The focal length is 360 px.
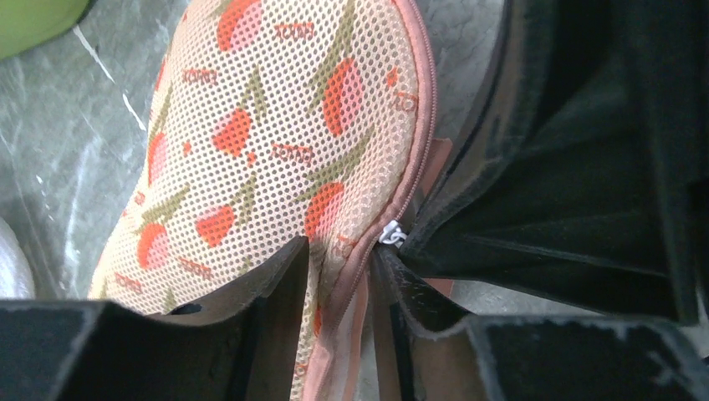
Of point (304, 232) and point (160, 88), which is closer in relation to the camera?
point (304, 232)

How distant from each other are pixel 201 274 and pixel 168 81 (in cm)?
10.2

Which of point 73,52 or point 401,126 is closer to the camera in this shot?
point 401,126

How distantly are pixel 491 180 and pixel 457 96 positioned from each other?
129 millimetres

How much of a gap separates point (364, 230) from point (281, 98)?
75mm

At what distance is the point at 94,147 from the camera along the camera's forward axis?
256 millimetres

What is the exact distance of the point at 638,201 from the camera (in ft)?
0.249

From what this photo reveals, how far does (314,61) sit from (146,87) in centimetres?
15.2

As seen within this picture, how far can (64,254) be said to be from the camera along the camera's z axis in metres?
0.269

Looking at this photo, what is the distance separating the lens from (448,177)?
0.097 meters

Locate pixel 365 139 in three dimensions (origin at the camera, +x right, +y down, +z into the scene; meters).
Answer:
(0.005, -0.025, 0.141)

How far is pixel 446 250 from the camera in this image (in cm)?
11.2

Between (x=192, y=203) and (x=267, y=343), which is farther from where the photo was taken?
(x=192, y=203)

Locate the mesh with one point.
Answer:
(276, 126)

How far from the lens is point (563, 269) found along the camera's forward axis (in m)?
0.099

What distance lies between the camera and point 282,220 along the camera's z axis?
162mm

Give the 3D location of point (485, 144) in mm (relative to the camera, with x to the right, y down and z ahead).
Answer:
(27, -12, 73)

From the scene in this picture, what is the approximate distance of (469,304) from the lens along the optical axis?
19.3cm
